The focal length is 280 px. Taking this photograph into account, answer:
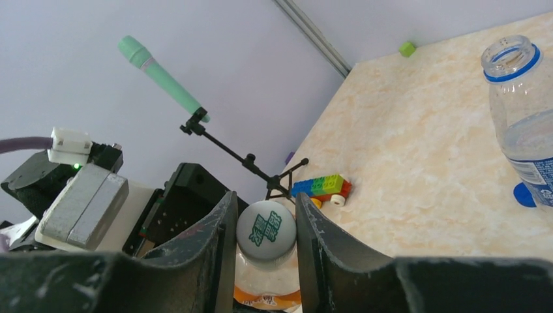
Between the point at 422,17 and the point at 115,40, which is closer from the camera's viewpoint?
the point at 422,17

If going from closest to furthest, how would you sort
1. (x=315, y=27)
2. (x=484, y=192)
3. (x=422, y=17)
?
(x=484, y=192) < (x=422, y=17) < (x=315, y=27)

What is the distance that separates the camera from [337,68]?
93.5 centimetres

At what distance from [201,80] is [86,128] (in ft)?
0.99

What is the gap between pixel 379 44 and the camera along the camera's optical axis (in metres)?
0.77

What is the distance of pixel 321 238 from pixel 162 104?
735mm

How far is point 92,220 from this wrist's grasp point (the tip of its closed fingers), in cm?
9.4

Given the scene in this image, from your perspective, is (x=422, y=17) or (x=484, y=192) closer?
(x=484, y=192)

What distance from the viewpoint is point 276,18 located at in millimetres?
836

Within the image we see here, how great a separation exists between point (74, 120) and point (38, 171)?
54.2 centimetres

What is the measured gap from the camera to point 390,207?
1.547 feet

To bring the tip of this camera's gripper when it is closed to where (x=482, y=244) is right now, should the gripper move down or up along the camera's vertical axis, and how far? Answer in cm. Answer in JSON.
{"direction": "down", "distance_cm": 8.4}

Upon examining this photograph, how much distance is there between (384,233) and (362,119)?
31.9cm

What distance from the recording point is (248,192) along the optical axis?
85.8 cm

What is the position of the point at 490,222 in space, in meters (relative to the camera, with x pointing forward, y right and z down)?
(0.346, 0.266, 0.080)

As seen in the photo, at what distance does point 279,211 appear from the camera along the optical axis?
0.12m

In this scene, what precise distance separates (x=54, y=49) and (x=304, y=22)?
64.5cm

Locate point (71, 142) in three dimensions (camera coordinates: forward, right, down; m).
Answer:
(0.159, -0.117, -0.009)

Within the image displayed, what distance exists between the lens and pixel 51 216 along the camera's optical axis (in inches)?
5.50

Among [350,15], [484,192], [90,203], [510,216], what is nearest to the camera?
[90,203]

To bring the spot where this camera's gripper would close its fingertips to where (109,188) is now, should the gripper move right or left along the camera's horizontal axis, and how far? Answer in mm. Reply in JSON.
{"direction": "left", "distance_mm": 89}

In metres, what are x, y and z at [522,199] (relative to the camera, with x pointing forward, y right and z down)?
(0.330, 0.292, 0.048)

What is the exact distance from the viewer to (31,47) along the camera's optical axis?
607 mm

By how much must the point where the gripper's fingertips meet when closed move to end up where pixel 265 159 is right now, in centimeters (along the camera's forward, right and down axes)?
(72.5, -3.0, -1.7)

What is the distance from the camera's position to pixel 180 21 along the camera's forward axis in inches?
28.58

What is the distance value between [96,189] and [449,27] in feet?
2.34

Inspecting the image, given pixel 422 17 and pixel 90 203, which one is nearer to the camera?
pixel 90 203
